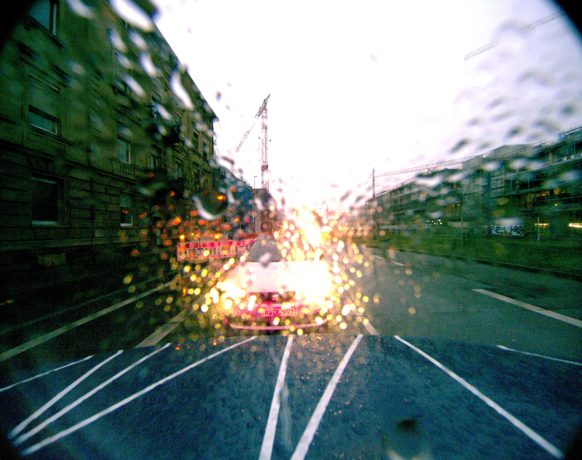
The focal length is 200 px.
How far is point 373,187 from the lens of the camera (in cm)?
2743

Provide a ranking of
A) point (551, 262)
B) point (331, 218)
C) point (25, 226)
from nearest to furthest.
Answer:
point (25, 226), point (551, 262), point (331, 218)

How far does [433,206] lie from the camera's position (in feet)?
216

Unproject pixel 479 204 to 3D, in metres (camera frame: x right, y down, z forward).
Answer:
(46.66, -6.96, 50.90)

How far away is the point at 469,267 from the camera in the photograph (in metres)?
7.70

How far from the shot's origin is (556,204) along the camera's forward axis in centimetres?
3604

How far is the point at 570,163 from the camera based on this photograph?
33941 mm

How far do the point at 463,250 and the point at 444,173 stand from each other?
66242 mm

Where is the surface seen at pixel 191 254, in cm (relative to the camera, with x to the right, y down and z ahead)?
(-513, 113, 1042)

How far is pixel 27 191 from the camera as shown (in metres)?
7.31

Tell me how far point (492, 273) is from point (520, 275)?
64 centimetres

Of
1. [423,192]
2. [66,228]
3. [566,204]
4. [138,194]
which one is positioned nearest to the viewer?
[66,228]

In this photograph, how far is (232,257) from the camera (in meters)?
11.3

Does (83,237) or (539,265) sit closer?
(539,265)

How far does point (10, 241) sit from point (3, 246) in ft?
0.70

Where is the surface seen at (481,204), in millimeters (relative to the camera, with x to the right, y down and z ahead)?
(46938, -6960, 50565)

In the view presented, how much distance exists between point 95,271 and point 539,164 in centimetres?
6415

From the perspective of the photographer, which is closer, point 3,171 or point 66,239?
point 3,171

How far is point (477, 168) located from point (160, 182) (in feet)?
218

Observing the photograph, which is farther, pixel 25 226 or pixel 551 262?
pixel 551 262

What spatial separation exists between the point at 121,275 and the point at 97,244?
11.4ft

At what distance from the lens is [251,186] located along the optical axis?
38398 millimetres

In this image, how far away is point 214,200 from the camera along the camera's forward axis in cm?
2427
